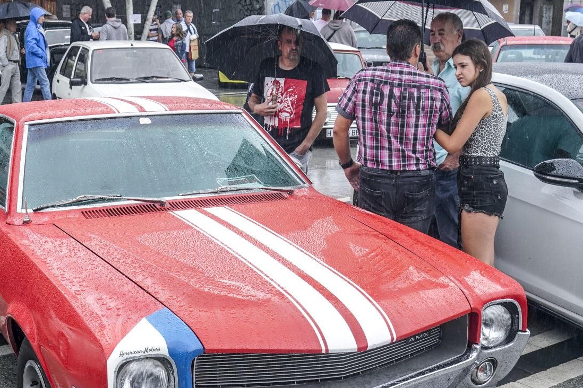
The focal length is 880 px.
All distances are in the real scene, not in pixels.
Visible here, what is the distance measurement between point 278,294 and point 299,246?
21.4 inches

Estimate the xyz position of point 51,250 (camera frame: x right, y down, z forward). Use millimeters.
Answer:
(-1032, 243, 3712)

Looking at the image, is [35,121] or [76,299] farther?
[35,121]

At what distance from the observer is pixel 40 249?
3.73 metres

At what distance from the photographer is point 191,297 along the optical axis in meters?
3.28

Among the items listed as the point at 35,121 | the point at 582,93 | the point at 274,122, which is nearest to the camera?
the point at 35,121

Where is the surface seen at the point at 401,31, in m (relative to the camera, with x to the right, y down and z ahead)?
(0.64, -0.95, 5.16)

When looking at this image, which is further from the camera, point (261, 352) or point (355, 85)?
point (355, 85)

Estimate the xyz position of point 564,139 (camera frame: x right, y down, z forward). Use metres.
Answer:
(1.64, -0.33, 5.38)

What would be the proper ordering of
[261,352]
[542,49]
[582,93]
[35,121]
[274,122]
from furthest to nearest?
[542,49] > [274,122] > [582,93] > [35,121] > [261,352]

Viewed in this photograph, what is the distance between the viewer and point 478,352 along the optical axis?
363 centimetres

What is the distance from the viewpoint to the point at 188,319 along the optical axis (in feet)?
10.2

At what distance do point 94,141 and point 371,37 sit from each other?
48.6ft

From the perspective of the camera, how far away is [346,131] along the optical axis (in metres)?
5.55

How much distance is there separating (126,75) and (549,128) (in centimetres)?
755

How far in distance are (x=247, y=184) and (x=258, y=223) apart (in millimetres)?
529

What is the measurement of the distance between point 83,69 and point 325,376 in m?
9.61

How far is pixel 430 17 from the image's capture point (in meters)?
7.85

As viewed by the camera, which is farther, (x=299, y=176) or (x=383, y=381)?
(x=299, y=176)

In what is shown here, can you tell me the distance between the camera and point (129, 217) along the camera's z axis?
163 inches

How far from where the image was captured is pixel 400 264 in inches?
151

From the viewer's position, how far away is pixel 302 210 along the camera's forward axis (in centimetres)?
444

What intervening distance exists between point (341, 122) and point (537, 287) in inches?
61.4
